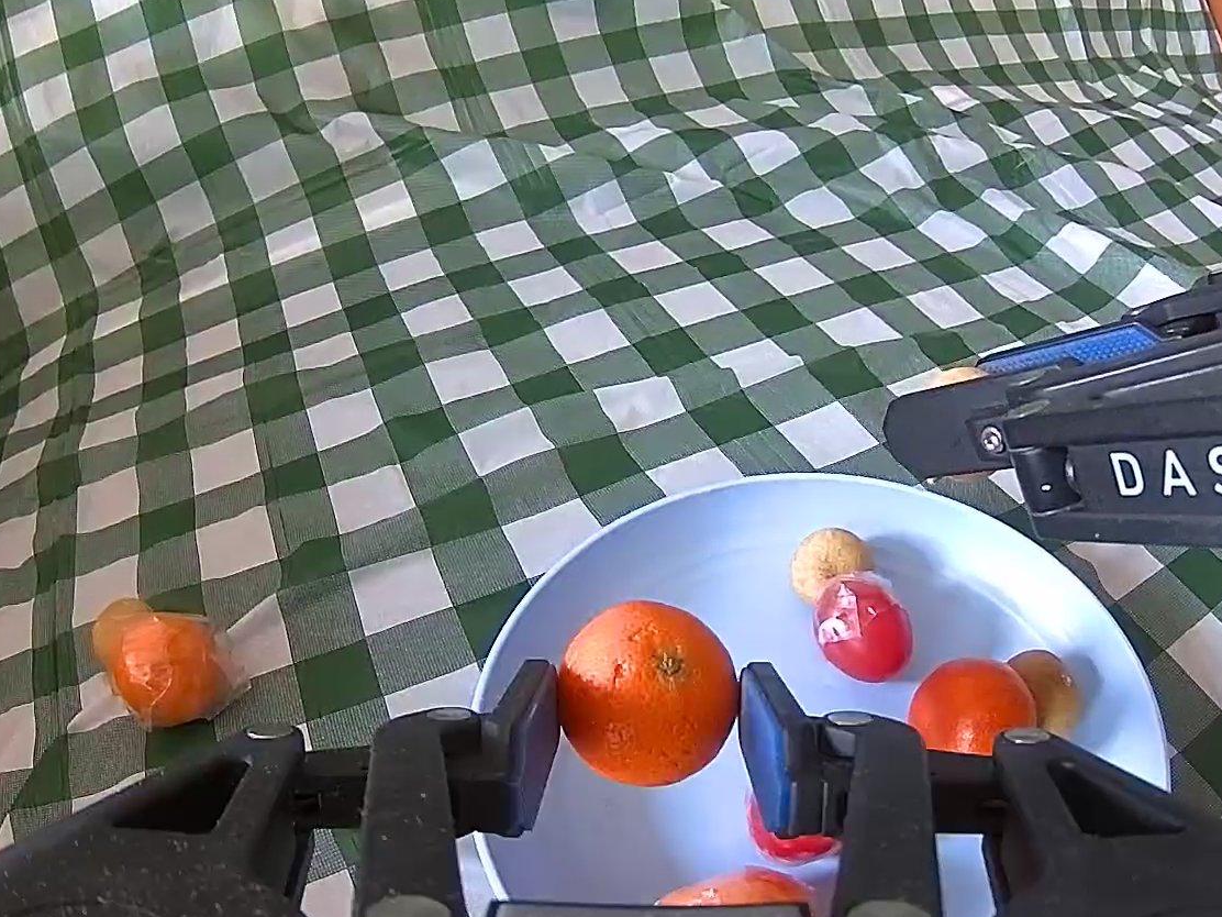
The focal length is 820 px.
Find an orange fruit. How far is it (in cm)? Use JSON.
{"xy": [648, 684], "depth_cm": 14.0}
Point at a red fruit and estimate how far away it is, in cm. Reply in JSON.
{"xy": [862, 625], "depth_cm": 22.9}
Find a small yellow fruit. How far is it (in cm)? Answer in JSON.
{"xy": [825, 555], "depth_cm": 25.6}
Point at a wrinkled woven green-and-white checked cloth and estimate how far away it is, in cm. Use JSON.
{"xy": [386, 168], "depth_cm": 46.4}
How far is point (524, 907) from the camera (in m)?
0.063
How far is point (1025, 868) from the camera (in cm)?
7.0
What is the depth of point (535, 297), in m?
0.423
